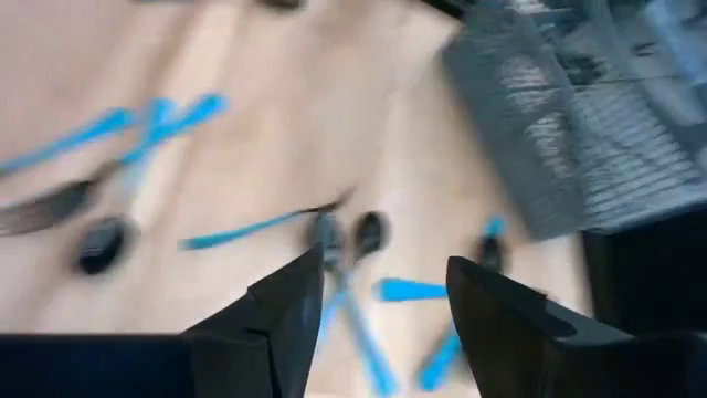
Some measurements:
### Break down the path from the hand to the blue handle at (116, 121) into its three gripper-frame parts. (Unit: cm) Format: JSON Positive means right and up and forward.
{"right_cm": -21.9, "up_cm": 1.3, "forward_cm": 21.7}

### Left of the end effector or right of it, where's the light-blue handle at (396, 289)? Format: JSON
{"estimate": "right"}

### By how much should the gripper move forward to bring its tips level with the light-blue handle at (396, 289), in cm? Format: JSON
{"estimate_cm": 20.2}

### How far above or below the gripper's pointing line is the light-blue handle at (396, 289) in the wrist camera image, in cm? Format: JSON Use signs: + is up.
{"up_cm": -14.7}

